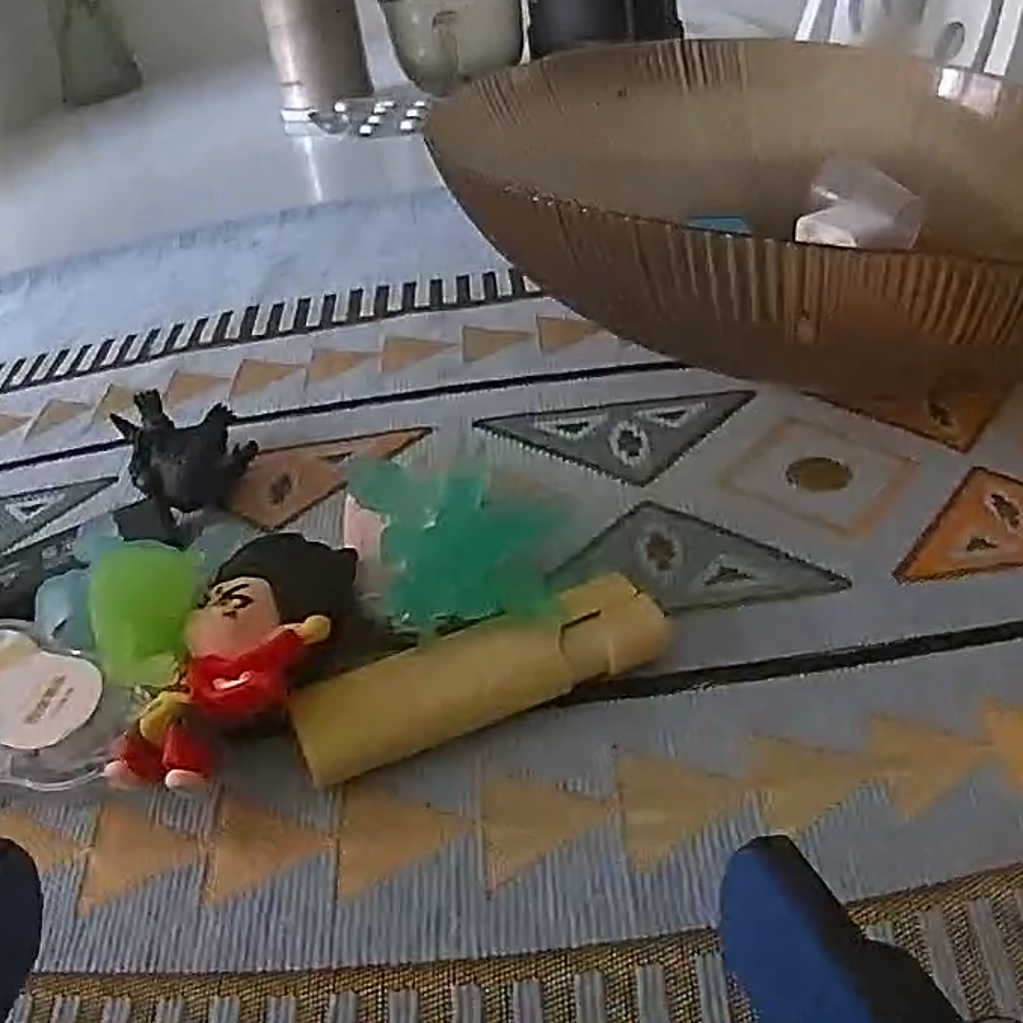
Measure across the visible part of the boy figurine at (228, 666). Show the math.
Actual size ≈ 6.2 cm
Opposite edges: (143, 784), (319, 544)
Size in the image = √((319 − 143)² + (784 − 544)²) = 298 px
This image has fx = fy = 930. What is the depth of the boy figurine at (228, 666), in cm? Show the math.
Depth = focal length × actual size ÷ size in the image = 930 × 6.2 ÷ 298 = 19.3 cm
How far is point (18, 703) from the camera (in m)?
0.19
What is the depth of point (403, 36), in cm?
56.6
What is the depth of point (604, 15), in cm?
50.9
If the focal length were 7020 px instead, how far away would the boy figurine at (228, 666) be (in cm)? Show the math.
Depth = focal length × actual size ÷ size in the image = 7020 × 6.2 ÷ 298 = 146.1 cm
